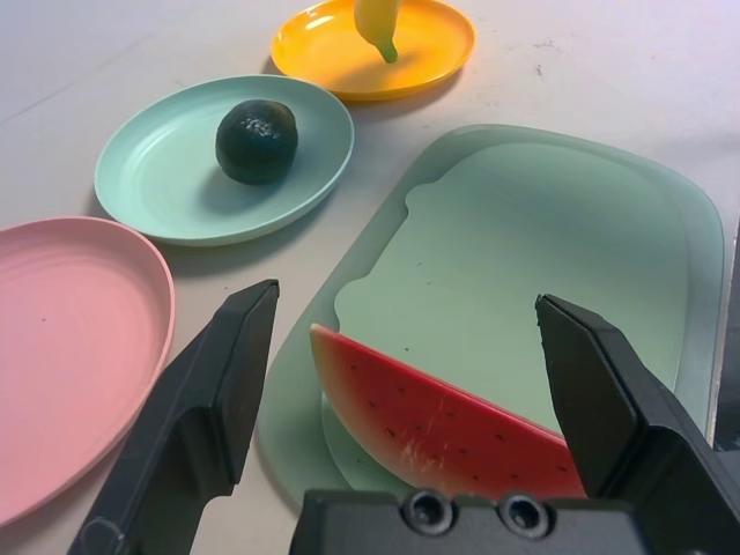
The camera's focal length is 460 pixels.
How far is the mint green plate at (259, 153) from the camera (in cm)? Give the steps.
True size ~ 18.2 cm
Opposite edges: (94, 187), (354, 135)
Apparent size = sqrt((354 - 94)**2 + (187 - 135)**2) = 265 px
Depth = focal length * true size / apparent size = 460 * 18.2 / 265 = 31.6 cm
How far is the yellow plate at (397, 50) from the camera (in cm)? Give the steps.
True size ~ 18.7 cm
Opposite edges: (272, 50), (471, 50)
Apparent size = 471 - 272 = 199 px
Depth = focal length * true size / apparent size = 460 * 18.7 / 199 = 43.2 cm
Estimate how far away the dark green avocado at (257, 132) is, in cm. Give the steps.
True size ~ 5.7 cm
Opposite edges: (257, 100), (257, 184)
Apparent size = 184 - 100 = 84 px
Depth = focal length * true size / apparent size = 460 * 5.7 / 84 = 31.2 cm
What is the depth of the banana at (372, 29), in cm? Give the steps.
True size ~ 3.2 cm
Opposite edges: (356, 29), (393, 31)
Apparent size = sqrt((393 - 356)**2 + (31 - 29)**2) = 37 px
Depth = focal length * true size / apparent size = 460 * 3.2 / 37 = 39.8 cm
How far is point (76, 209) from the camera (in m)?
0.337
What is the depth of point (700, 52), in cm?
40.6
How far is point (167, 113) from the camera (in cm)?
37.5
